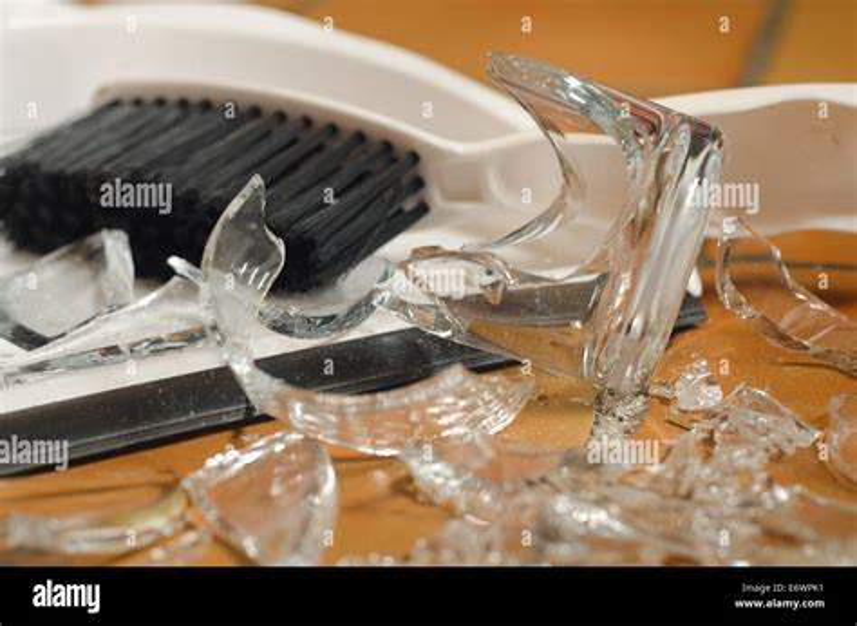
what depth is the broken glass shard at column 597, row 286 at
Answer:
approximately 19 inches
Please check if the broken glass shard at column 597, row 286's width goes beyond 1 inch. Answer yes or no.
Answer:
yes
